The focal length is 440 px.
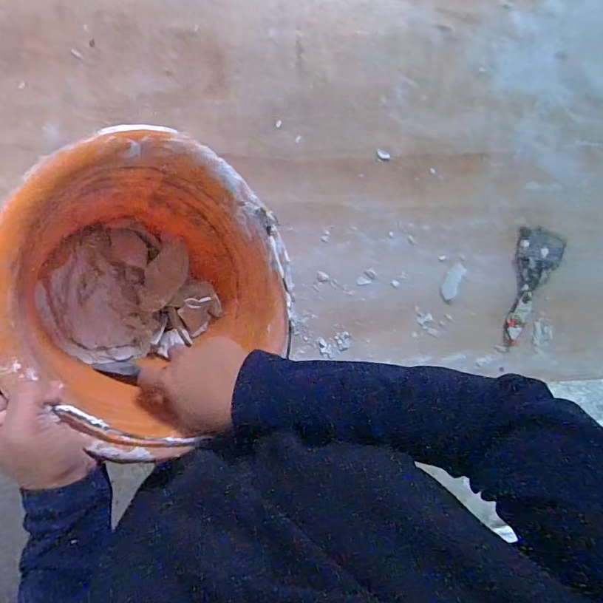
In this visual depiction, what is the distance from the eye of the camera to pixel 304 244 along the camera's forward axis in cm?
56.0

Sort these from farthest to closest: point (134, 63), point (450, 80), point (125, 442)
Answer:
point (450, 80), point (134, 63), point (125, 442)

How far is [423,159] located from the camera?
1.951ft

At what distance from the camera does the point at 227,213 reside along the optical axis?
419 mm

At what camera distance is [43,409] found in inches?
11.61

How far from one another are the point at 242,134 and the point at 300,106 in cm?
8.5

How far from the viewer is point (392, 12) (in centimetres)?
58.5

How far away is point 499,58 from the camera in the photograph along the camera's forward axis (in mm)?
616

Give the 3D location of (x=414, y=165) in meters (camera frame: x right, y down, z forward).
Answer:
(0.153, -0.184, 0.592)

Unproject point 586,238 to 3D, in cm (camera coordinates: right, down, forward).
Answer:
(44.0, -9.7, 67.3)

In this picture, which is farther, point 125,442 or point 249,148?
point 249,148

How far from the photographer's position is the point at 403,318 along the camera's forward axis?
0.583 metres

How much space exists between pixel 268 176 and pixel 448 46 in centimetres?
31.5

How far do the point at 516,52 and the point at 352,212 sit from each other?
34.0cm

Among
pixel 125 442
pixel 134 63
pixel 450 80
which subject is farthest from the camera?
pixel 450 80

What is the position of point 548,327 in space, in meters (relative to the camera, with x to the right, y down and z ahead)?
(0.348, 0.037, 0.615)

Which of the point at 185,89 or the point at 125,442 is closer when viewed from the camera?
the point at 125,442

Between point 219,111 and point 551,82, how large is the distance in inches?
18.43

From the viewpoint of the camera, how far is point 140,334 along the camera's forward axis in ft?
1.595

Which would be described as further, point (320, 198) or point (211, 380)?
point (320, 198)

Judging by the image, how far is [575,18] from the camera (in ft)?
2.034

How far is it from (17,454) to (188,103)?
437 mm

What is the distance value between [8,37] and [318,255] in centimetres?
44.4
